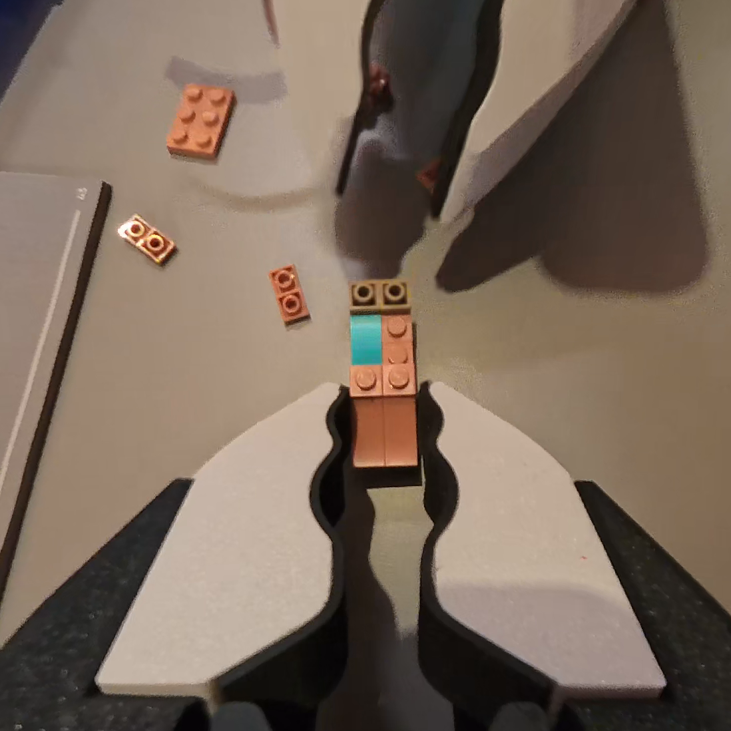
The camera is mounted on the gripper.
<question>Tell me how far into the scene point column 488, row 72 sits, measured from the camera. Roughly is fine. Don't use digits.</question>
<answer>five inches</answer>
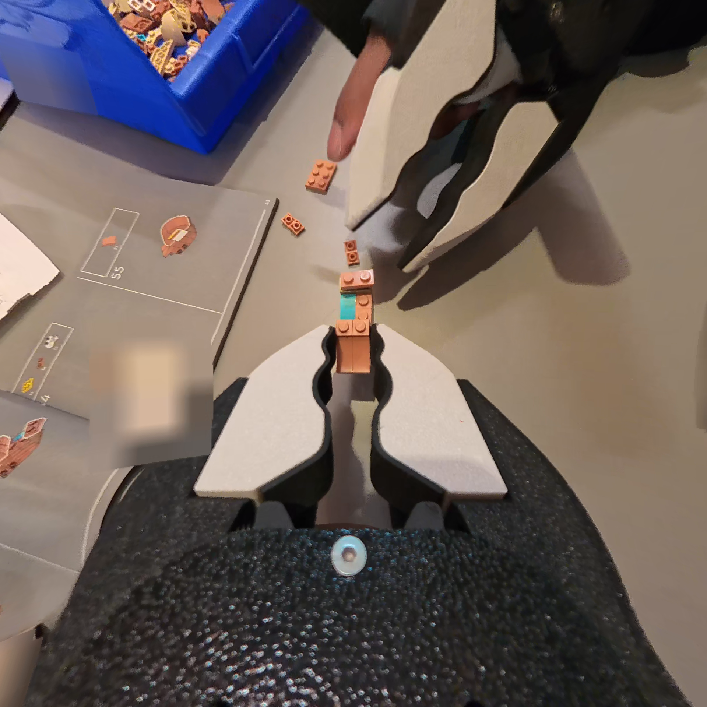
<question>Tell me how far into the scene point column 259, row 337 sits, measured from the camera. Roughly is fine. Don't use digits.</question>
<answer>eight inches</answer>
